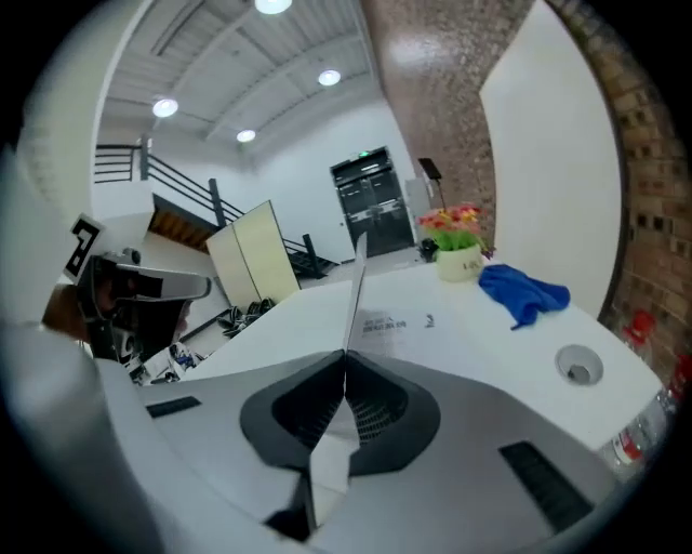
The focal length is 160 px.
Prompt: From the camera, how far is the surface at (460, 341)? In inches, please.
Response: 7.6 inches

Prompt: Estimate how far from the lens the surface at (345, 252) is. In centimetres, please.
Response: 551.1 centimetres

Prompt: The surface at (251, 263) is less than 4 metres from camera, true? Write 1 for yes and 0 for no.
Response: 1

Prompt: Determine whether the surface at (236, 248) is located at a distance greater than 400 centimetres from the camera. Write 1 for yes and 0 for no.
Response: 0

